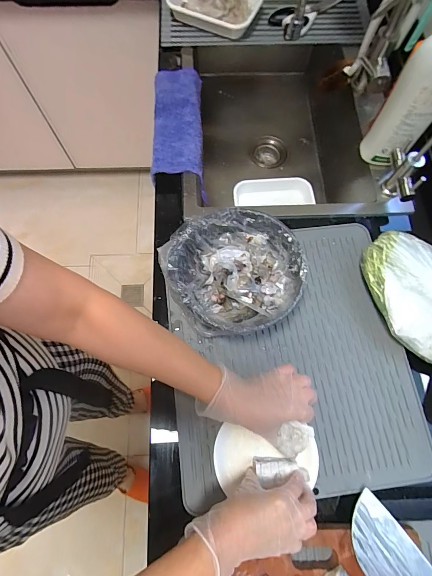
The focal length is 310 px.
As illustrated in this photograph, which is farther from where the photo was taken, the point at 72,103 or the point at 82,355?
the point at 72,103

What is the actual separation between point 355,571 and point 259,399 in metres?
0.27

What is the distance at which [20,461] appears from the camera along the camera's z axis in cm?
36.7

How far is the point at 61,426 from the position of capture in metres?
0.42

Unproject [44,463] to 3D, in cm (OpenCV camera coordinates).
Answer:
(-21.8, 22.3, 39.7)

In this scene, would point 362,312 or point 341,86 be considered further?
point 341,86

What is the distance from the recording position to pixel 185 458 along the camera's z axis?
19.16 inches

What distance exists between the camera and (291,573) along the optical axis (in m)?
0.41

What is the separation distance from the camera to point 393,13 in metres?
0.58

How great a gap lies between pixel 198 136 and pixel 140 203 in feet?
3.31

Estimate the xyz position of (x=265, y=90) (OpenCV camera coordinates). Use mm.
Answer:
(153, -607, 972)

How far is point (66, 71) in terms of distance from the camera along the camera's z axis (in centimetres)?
105.7

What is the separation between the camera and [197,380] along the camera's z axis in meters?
0.38

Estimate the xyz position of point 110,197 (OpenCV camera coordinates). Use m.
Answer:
(-0.542, -0.462, 1.615)

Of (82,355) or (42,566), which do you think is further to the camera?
(42,566)

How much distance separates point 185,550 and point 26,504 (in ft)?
0.65

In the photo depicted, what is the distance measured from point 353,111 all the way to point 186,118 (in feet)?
1.30

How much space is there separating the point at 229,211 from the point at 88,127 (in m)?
1.08

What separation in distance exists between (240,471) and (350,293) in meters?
0.35

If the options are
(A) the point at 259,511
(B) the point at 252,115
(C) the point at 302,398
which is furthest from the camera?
(B) the point at 252,115

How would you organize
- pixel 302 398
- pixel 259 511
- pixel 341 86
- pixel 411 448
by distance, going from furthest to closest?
pixel 341 86 → pixel 411 448 → pixel 302 398 → pixel 259 511

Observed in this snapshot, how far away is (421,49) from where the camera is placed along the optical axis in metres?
0.47

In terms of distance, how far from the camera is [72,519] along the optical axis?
1.24 m
